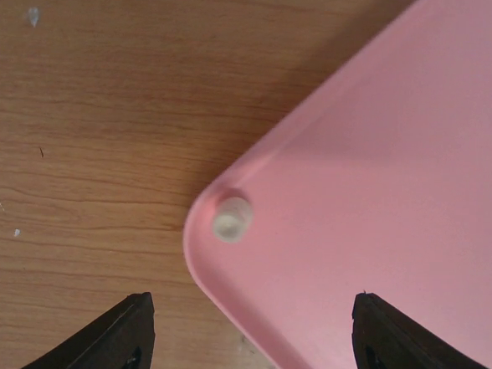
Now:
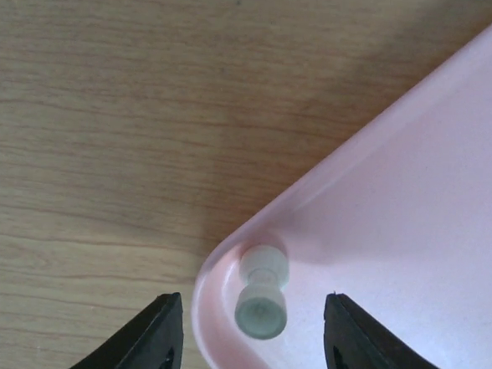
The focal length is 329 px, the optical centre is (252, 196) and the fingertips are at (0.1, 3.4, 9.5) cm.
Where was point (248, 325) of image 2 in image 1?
[222, 236]
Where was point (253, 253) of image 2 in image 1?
[224, 201]
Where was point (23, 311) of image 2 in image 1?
[58, 257]
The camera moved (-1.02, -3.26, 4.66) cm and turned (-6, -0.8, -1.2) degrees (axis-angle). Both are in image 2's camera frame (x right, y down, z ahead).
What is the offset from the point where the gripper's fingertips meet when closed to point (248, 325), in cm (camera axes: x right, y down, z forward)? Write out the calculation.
In image 1: (222, 236)
Lens distortion: small
Without the rotation = (222, 236) rotated by (6, 0.8, 1.2) degrees = (226, 201)
Disparity in y = 201 - 325 = -124 px
Pixels from centre = 201 - 196 = 5 px
Depth = (focal length * move down - pixels from centre * move ahead) / disparity = (329 * (-3.26) - 5 * 4.66) / (-124) = (-1072.54 - 23.3) / (-124) = -1095.84 / (-124) = 8.8 cm
Right of the camera = (x - centre x) * depth / focal length = (248 - 252) * 8.8 / 329 = -0.1 cm
Down from the camera = (y - centre y) * depth / focal length = (325 - 196) * 8.8 / 329 = 3.5 cm
From the fingertips = (right, down, depth) - fingertips = (-0.1, 3.5, 8.8) - (0.1, 3.4, 9.5) = (-0.2, 0.1, -0.7) cm
Between the fingers? yes
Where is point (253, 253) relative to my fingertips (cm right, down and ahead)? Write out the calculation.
In image 1: (224, 201)
Lens distortion: small
Without the rotation = (224, 201) rotated by (6, 0.8, 1.2) degrees = (229, 166)
Disparity in y = 166 - 253 = -87 px
Pixels from centre = 166 - 196 = -30 px
Depth = (focal length * move down - pixels from centre * move ahead) / disparity = (329 * (-3.26) - (-30) * 4.66) / (-87) = (-1072.54 - (-139.8)) / (-87) = -932.74 / (-87) = 10.7 cm
Right of the camera = (x - centre x) * depth / focal length = (253 - 252) * 10.7 / 329 = 0.0 cm
Down from the camera = (y - centre y) * depth / focal length = (253 - 196) * 10.7 / 329 = 1.9 cm
From the fingertips = (right, down, depth) - fingertips = (0.0, 1.9, 10.7) - (0.1, 3.4, 9.5) = (-0.1, -1.5, 1.2) cm
Between the fingers? no
